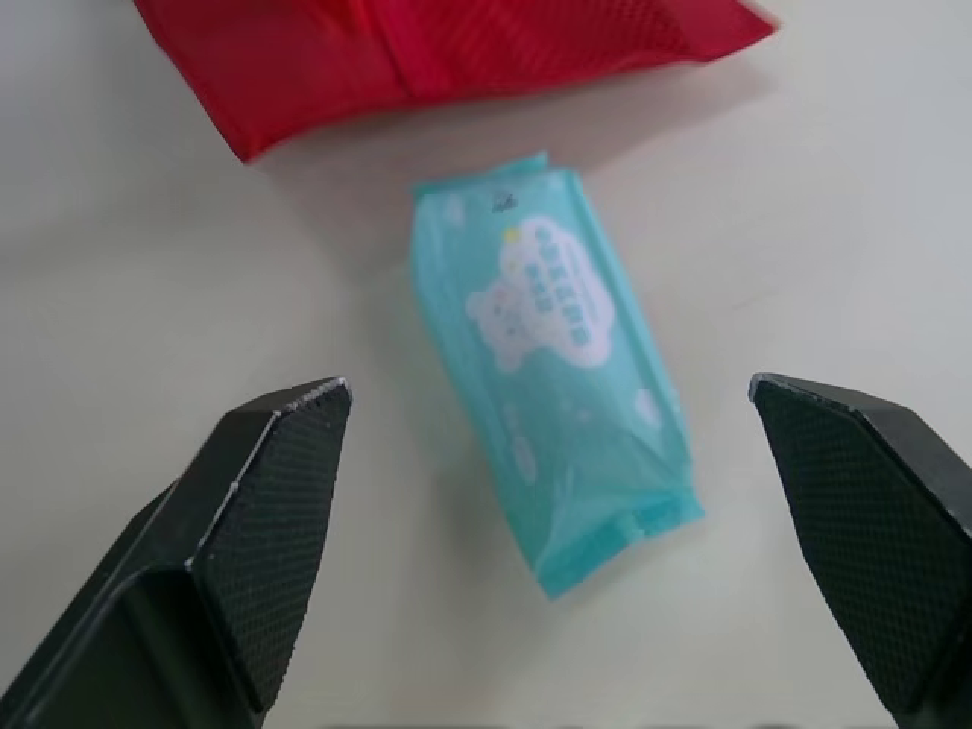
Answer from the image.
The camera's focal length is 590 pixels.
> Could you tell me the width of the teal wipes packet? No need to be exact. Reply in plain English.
Just about 48 millimeters.
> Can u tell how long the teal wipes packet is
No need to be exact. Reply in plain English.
My estimate is 97 millimeters.
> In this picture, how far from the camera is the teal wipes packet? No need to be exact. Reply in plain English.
Roughly 134 millimeters from the viewpoint.
